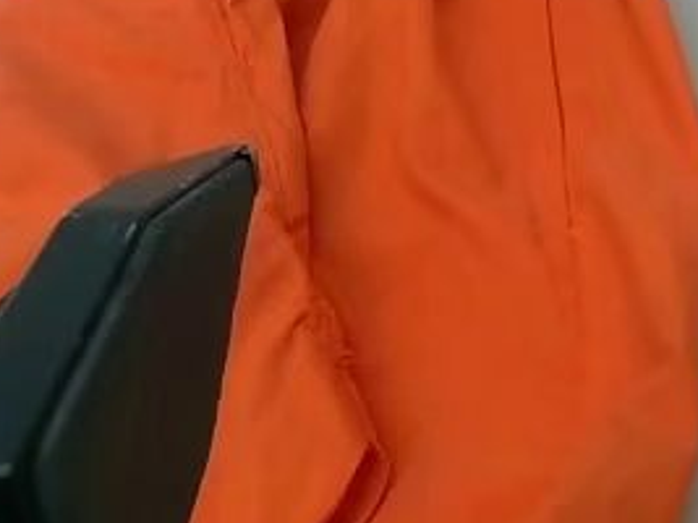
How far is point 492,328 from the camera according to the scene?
265 mm

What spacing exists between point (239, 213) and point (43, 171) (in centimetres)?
25.3

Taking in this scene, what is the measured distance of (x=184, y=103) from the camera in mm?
339

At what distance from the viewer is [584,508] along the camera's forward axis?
0.229 m

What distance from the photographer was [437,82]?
31.4 centimetres

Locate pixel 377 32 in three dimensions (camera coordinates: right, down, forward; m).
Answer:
(0.009, -0.076, 0.338)

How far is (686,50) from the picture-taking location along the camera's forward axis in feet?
1.000

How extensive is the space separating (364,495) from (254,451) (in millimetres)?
28

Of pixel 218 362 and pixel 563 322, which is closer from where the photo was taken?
pixel 218 362

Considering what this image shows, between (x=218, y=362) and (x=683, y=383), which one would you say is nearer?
(x=218, y=362)

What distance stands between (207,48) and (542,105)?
0.396 feet

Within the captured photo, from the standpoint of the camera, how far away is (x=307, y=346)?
266 mm

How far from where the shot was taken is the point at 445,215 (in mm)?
290

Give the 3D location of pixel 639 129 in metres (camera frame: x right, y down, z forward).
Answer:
(0.079, -0.036, 0.273)

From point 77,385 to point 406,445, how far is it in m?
0.194

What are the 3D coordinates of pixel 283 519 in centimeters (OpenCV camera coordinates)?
(-1.4, 5.7, 24.4)

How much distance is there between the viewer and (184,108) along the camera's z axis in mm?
337

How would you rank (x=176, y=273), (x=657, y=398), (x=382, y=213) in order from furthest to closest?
1. (x=382, y=213)
2. (x=657, y=398)
3. (x=176, y=273)

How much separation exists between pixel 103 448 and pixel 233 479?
0.187m

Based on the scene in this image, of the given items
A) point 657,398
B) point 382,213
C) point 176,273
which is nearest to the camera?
point 176,273

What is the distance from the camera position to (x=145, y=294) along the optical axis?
0.078 meters

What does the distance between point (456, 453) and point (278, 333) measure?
0.055 m

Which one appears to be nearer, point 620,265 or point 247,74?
point 620,265
